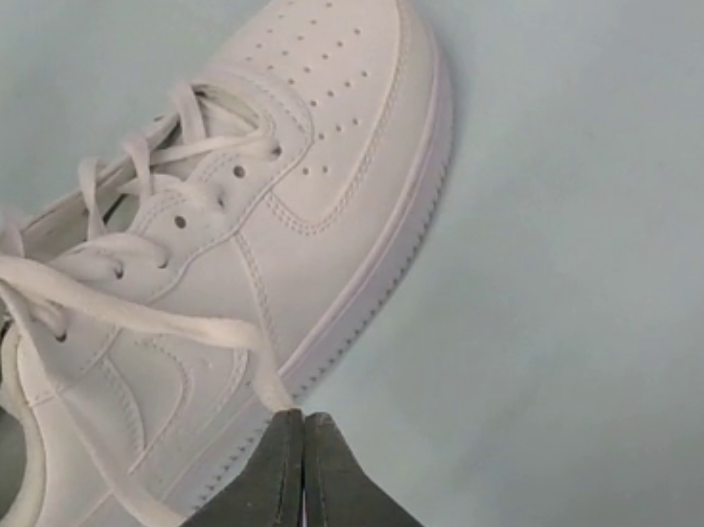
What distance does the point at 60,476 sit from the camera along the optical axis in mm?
202

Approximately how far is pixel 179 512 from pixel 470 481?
10.4cm

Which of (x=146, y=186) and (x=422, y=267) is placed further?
(x=422, y=267)

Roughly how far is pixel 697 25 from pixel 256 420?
0.714ft

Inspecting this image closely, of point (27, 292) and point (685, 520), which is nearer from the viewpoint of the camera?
point (27, 292)

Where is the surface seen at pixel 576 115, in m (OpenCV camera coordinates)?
(0.084, -0.055, 0.293)

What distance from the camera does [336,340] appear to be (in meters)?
0.274

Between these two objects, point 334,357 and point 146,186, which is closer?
point 146,186

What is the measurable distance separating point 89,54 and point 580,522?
0.302 metres

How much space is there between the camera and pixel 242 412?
254mm

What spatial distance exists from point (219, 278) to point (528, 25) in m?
0.166

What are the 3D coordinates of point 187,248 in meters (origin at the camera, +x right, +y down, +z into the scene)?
(-0.051, -0.005, 0.229)

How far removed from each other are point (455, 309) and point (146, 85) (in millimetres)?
181

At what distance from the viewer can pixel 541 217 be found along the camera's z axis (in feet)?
0.930

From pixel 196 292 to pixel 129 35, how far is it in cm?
18.8

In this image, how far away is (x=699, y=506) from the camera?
240 millimetres

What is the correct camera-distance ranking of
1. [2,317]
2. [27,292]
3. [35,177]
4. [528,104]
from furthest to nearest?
1. [35,177]
2. [528,104]
3. [2,317]
4. [27,292]

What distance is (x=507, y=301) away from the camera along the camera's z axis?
0.277 metres

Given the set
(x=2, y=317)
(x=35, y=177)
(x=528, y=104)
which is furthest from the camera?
(x=35, y=177)

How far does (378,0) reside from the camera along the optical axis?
27.0cm

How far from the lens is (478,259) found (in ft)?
0.932

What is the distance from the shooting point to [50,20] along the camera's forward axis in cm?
38.2

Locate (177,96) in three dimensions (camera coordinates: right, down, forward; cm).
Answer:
(-5.7, -5.4, 24.7)
